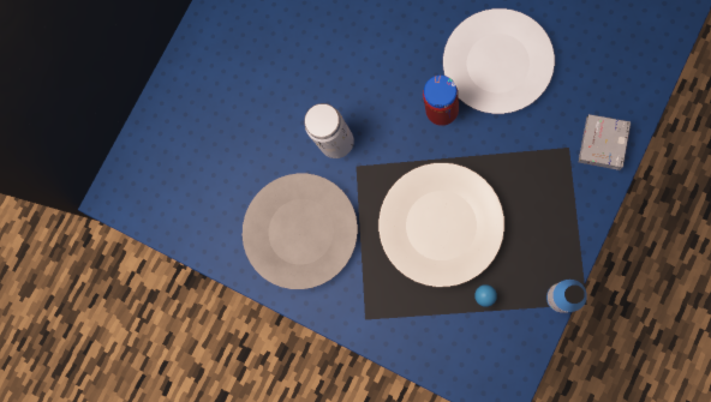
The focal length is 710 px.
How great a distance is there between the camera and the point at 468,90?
1367 mm

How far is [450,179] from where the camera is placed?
4.401ft

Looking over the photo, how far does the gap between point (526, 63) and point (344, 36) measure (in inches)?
14.43

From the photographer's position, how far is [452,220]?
4.383 ft

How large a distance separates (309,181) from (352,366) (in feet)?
2.651

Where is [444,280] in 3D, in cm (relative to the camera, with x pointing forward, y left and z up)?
(130.3, -16.5, -14.6)

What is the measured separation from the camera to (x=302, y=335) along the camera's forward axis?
204.3cm

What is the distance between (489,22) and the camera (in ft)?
4.540

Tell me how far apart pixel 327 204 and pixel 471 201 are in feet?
0.905

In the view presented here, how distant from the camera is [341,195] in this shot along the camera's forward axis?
1364mm

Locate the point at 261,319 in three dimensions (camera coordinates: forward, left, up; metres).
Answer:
(2.068, 0.271, -0.343)

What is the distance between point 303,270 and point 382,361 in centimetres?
22.7

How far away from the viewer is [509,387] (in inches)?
50.12

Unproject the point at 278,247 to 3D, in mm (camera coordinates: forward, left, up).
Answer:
(1378, 149, -90)

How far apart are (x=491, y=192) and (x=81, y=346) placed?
141.1 cm

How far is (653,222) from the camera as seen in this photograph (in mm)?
1949

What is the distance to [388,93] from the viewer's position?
4.600ft
